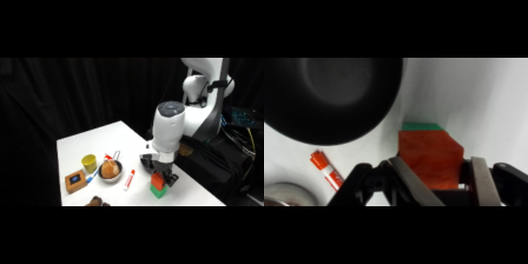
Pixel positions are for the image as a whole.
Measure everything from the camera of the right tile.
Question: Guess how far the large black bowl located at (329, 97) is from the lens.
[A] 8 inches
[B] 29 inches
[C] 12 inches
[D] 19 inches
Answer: [A] 8 inches

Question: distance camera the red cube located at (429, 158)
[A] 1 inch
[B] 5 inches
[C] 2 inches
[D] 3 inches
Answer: [B] 5 inches

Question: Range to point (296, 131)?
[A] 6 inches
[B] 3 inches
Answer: [A] 6 inches

